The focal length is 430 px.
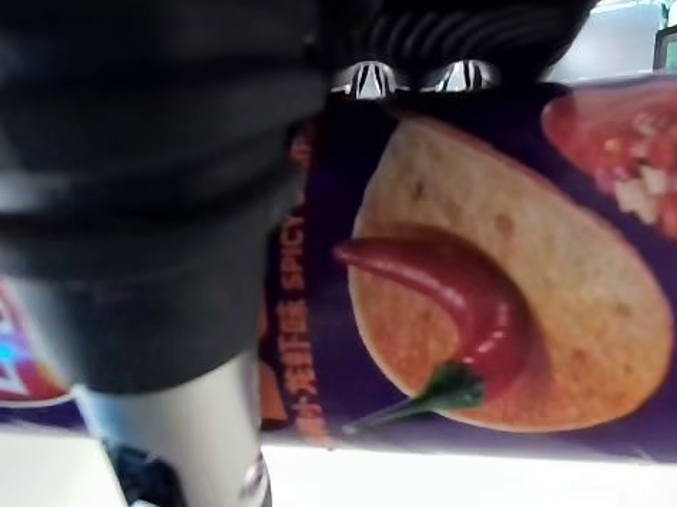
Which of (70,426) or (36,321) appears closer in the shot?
(36,321)

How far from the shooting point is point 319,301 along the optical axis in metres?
0.08

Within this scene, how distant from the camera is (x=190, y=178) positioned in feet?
0.17

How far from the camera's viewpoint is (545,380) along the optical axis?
75 mm

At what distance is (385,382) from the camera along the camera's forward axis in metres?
0.08

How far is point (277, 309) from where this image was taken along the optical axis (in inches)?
3.12

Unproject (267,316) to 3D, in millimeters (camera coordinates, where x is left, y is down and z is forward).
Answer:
(13, 12, 80)

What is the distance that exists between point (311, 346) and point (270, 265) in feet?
0.06

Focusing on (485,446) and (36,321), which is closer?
(36,321)

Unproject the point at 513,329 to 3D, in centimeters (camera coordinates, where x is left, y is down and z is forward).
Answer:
(-3.0, 1.3, 7.4)

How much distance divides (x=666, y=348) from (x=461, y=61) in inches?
2.63

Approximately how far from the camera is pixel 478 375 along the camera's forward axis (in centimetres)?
7.5

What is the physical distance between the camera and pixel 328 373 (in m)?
0.08

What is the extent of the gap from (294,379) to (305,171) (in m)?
0.04

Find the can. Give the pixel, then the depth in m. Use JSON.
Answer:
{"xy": [529, 301], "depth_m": 0.074}

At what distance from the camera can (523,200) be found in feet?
0.24
